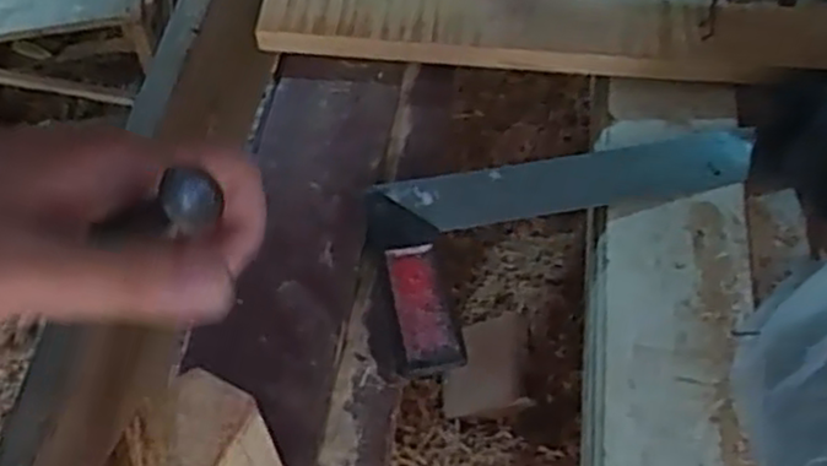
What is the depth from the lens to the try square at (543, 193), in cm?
54.5
